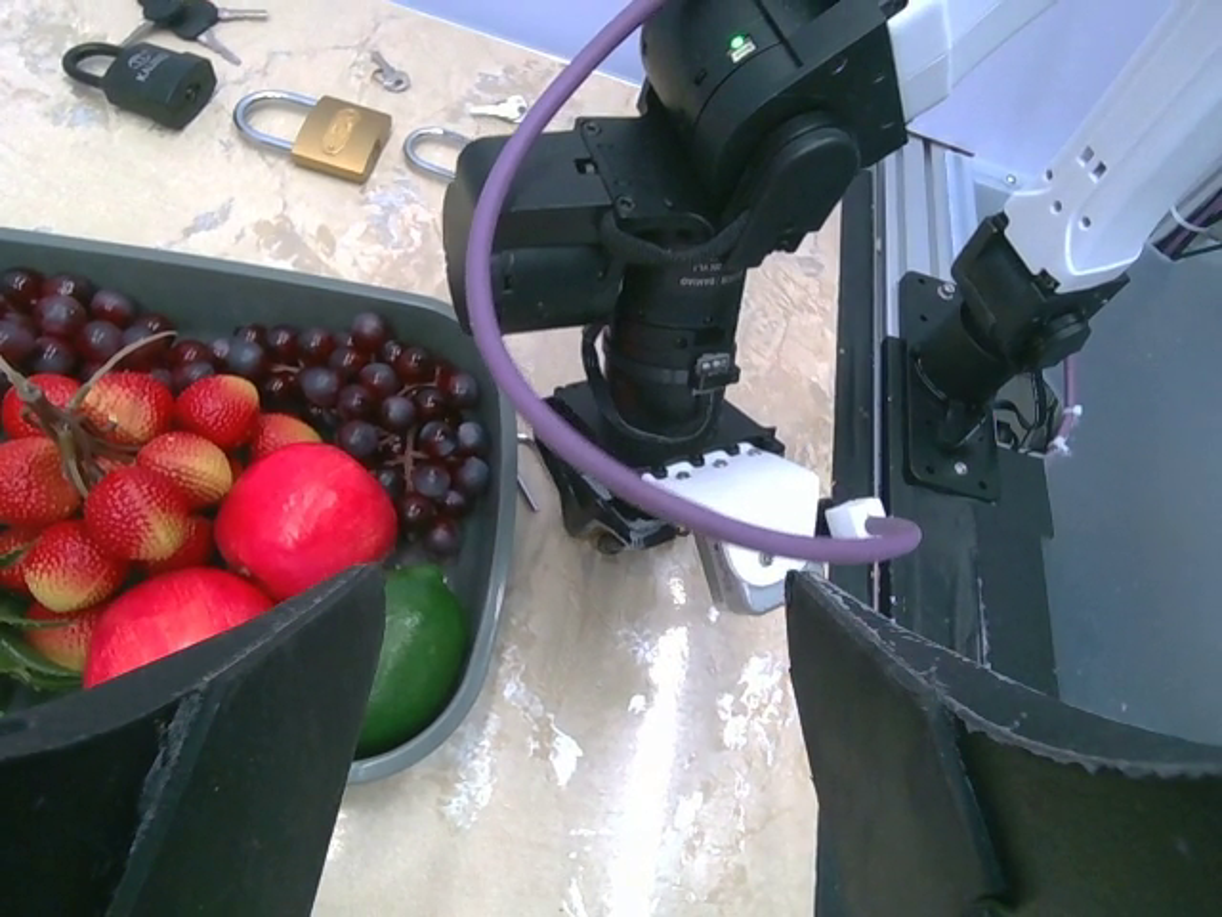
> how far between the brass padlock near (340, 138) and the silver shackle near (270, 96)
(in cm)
8
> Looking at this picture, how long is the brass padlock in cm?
11
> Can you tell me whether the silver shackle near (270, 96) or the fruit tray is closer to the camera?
fruit tray
